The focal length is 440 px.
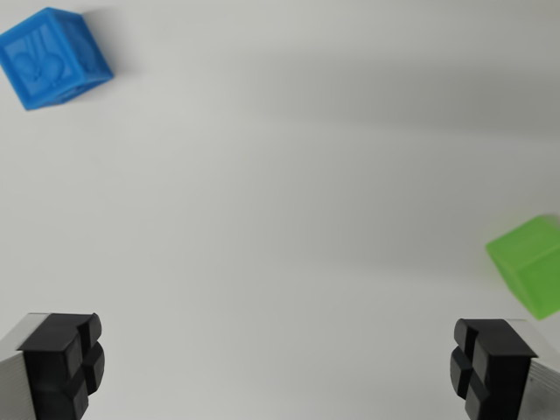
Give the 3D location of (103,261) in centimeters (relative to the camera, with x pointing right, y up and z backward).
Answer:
(-17.1, -4.6, -41.5)

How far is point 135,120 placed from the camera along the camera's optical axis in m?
0.375

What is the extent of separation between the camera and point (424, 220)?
0.392 m

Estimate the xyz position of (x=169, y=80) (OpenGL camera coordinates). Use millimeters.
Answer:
(-96, 108, -365)

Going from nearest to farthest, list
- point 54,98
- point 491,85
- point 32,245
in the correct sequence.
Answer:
1. point 54,98
2. point 491,85
3. point 32,245

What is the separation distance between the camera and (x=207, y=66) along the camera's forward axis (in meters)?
0.361

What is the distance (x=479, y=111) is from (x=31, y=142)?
37.8 cm

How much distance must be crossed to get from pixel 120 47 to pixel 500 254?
1.161 ft

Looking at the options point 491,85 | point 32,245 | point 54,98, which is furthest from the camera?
point 32,245

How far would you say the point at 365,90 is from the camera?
362 millimetres

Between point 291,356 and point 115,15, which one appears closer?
point 115,15

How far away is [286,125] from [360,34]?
0.091m

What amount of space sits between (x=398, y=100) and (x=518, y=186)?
128mm

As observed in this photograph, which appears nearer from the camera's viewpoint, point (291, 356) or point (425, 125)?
point (425, 125)

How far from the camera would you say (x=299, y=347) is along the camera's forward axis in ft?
1.426

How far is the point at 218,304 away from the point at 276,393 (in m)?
0.113

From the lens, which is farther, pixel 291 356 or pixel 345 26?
pixel 291 356

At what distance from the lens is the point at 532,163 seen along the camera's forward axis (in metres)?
0.374

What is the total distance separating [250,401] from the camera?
0.455m

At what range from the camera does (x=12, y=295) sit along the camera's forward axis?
42.9 cm

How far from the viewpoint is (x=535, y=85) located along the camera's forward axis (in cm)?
35.5

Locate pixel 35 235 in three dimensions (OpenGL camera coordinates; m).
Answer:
(-0.231, -0.022, -0.410)

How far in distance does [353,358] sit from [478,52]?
29.5 cm
